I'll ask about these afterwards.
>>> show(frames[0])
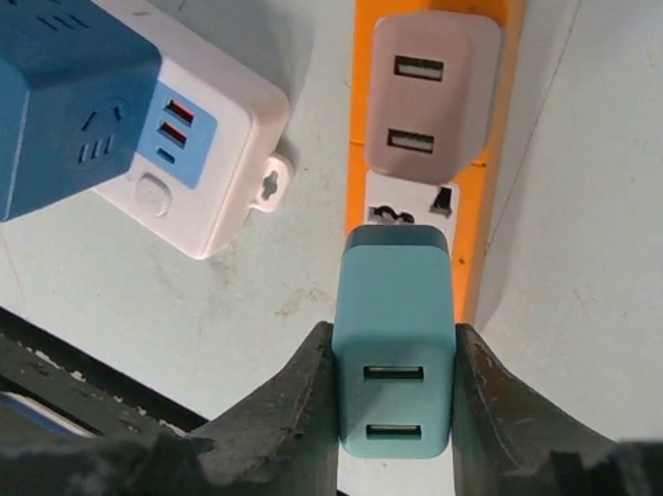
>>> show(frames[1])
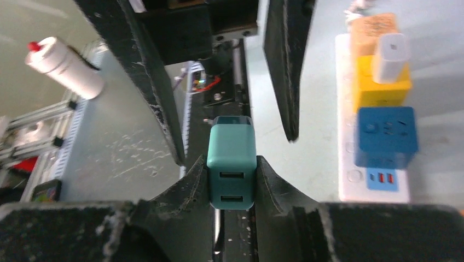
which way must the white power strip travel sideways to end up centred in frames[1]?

left

